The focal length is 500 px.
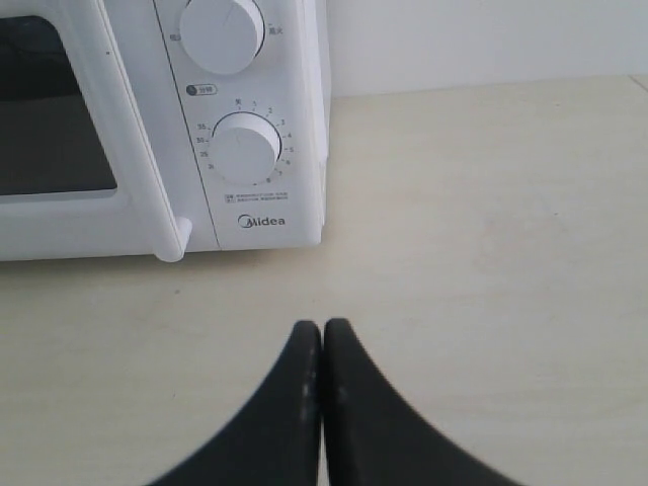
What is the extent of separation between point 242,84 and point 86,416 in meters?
0.225

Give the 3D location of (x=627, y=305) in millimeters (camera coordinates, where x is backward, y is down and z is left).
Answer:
(-343, 57, -208)

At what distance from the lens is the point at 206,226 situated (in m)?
0.385

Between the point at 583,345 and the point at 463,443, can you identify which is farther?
the point at 583,345

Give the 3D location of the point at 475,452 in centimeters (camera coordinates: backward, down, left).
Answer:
(-26.9, 12.3, -8.2)

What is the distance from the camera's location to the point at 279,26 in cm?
29.0

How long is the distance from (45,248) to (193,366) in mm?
173

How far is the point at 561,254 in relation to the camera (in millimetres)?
390

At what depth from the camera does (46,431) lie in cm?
30.0

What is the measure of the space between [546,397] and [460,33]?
1.541 ft

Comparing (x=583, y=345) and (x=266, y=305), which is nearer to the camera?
(x=583, y=345)

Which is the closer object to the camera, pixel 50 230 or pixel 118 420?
pixel 118 420

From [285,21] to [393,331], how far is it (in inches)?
8.24

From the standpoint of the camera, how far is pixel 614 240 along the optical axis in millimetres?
398

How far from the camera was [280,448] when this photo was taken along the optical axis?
0.068m

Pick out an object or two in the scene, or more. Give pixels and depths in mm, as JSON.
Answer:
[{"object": "dial panel", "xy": [245, 151], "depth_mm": 327}]

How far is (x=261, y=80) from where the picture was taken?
0.310 m

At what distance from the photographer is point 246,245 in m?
0.395
